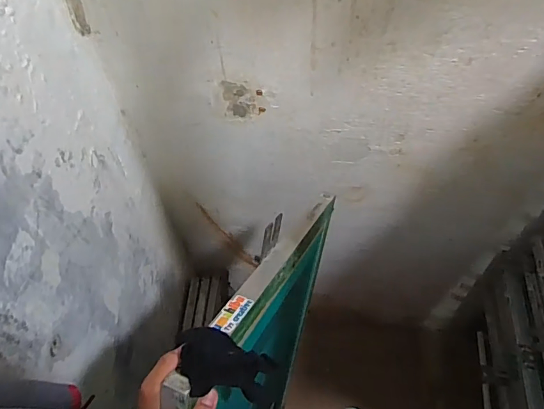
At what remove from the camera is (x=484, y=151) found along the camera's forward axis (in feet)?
2.68

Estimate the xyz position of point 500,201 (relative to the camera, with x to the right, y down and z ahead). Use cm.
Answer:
(51.0, -0.7, 95.4)

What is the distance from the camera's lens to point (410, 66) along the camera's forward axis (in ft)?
2.15

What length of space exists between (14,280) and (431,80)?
0.65 m

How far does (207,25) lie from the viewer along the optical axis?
0.64 m

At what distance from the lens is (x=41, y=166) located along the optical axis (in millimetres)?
561

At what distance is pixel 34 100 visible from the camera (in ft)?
1.78

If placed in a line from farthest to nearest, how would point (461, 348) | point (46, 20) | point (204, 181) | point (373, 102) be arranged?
point (461, 348)
point (204, 181)
point (373, 102)
point (46, 20)

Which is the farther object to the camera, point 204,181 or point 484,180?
point 204,181

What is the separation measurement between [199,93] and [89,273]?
0.35 m

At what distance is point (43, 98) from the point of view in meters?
0.56

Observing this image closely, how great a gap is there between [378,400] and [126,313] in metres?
1.23

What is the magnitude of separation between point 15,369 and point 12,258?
136 mm

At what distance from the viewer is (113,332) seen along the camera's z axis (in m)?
0.81

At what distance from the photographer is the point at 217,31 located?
642mm

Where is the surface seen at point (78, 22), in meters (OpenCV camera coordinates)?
(-0.284, -0.267, 0.639)

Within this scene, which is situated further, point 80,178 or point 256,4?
point 80,178

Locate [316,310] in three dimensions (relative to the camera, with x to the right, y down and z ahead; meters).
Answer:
(0.178, 0.422, 1.711)

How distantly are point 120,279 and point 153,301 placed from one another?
0.21 metres

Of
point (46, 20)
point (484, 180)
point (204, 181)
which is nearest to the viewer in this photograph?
point (46, 20)

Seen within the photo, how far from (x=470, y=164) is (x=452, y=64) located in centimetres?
27.7

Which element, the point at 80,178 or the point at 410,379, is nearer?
the point at 80,178

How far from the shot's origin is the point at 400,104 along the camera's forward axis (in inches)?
28.58
